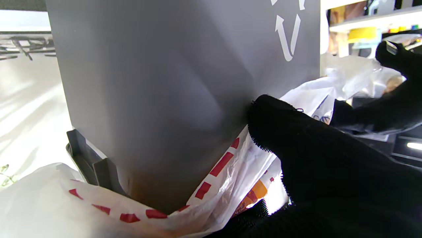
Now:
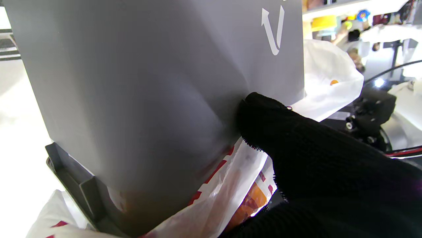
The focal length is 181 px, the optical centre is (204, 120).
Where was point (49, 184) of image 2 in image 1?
hidden
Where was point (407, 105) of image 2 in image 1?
out of view
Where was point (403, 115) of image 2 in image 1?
out of view
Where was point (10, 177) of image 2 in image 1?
[56, 153]
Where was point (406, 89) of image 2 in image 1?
out of view
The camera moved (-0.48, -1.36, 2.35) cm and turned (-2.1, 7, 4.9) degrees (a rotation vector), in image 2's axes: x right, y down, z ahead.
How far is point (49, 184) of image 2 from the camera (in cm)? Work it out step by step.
Same point in image 1: hidden, so can't triangulate
Depth ~ 29.9 cm
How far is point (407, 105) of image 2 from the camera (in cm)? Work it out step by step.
Same point in image 1: out of view, so can't triangulate
Depth ~ 23.2 cm
